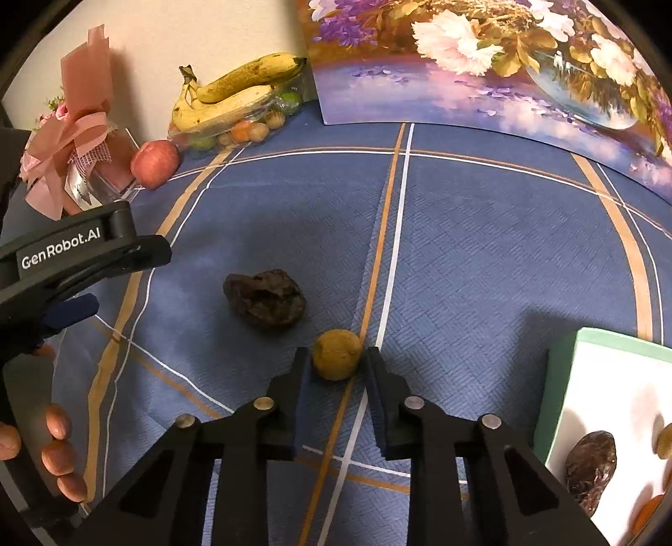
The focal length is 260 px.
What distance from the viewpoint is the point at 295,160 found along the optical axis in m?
0.222

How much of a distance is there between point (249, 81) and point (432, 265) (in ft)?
0.972

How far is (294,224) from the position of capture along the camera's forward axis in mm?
178

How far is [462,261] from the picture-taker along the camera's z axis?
135 mm

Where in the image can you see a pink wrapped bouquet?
(71,156)

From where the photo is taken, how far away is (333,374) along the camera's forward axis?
11.6 cm

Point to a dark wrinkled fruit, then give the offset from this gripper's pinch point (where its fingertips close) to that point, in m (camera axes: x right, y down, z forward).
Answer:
(264, 298), offset (-0.035, -0.031, -0.006)

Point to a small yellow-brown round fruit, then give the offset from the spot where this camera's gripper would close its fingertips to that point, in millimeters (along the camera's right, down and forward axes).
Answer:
(337, 354), offset (0, -7, -15)

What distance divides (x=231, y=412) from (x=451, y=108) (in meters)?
0.313

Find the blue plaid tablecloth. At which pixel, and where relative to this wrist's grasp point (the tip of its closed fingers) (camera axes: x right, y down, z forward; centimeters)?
[482, 261], offset (8.5, -5.2, 0.2)

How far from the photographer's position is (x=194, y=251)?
0.193m

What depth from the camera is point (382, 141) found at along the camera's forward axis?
0.209 m

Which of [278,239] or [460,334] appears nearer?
[460,334]

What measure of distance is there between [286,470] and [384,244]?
0.139 metres

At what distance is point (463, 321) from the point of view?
120 mm

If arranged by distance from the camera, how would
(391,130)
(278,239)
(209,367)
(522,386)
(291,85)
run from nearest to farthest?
(522,386)
(209,367)
(278,239)
(391,130)
(291,85)

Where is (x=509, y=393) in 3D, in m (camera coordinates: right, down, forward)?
(0.086, 0.052, 0.098)

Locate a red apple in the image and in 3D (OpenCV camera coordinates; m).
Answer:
(154, 164), at (-0.256, -0.176, 0.268)

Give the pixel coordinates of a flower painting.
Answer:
(482, 67)

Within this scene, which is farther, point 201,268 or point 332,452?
point 201,268

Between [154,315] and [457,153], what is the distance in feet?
0.948

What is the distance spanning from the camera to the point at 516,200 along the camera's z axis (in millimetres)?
144

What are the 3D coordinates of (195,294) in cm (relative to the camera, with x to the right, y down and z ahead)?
(-10.2, 0.5, 17.1)
